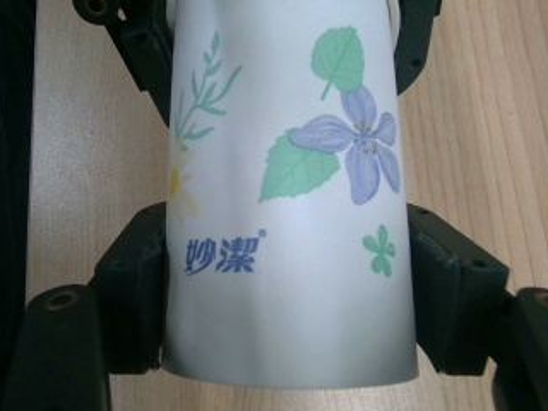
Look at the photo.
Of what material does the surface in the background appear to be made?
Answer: The surface appears to be made of wood or a wood-effect laminate.
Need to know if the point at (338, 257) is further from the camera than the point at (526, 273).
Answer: No
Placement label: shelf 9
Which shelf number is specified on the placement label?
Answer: The placement label specifies shelf 9.
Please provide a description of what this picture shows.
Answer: A white, cup-like object decorated with flowers, leaves and blue Chinese characters is positioned between black gripper parts above a surface with a light wood grain.
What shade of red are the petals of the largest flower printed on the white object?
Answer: The petals of the largest flower are not red; they are bluish purple.
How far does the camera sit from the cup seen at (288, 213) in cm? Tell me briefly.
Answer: It's 6.1 cm away.
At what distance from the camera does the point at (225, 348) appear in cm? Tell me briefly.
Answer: Roughly 6.2 cm from the viewpoint.
